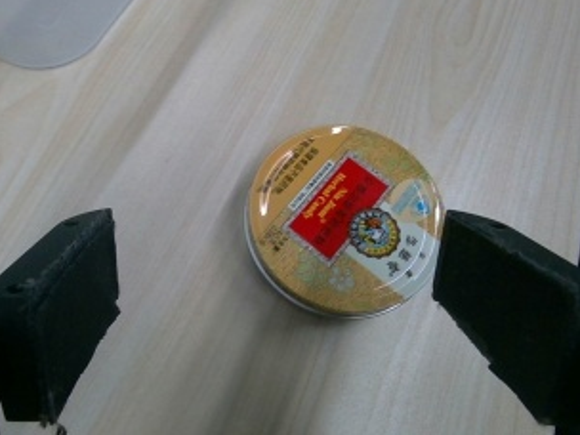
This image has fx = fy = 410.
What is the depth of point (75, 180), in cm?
17.0
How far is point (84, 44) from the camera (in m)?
0.196
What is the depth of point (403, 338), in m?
0.152
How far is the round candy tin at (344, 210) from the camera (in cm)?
15.2
